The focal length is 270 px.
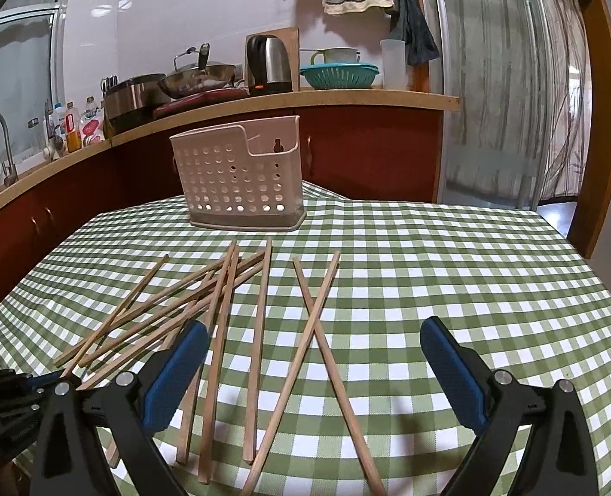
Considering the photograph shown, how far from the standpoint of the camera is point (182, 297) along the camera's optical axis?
9.16 inches

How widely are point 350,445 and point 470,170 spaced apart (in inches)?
62.31

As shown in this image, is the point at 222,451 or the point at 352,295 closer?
the point at 222,451

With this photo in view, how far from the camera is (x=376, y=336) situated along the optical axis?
0.633ft

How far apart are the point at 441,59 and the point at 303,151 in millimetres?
935

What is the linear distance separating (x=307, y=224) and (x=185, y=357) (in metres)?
0.29

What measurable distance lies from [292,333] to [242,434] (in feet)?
0.30

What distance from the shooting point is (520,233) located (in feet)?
0.99

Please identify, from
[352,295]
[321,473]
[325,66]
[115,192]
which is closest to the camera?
[321,473]

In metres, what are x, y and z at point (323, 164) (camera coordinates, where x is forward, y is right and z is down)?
(0.662, 0.046, -0.217)

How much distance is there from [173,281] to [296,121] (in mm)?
244

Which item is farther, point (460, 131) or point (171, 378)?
point (460, 131)

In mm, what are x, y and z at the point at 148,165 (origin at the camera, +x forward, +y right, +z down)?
(765, -548, -286)

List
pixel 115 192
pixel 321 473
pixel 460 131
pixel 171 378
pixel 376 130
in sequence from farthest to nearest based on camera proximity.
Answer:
1. pixel 460 131
2. pixel 115 192
3. pixel 376 130
4. pixel 321 473
5. pixel 171 378

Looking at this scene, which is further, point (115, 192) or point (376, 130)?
point (115, 192)

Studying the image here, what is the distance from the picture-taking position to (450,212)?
366 millimetres

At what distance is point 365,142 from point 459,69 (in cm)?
105.1

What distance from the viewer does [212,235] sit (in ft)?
1.18

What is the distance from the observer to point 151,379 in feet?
0.23

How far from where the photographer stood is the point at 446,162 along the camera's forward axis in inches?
50.46

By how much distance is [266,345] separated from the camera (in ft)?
0.64

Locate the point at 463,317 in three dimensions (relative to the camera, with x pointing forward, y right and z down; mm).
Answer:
(194, 137, 61)

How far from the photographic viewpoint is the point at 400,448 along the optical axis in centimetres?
11.3
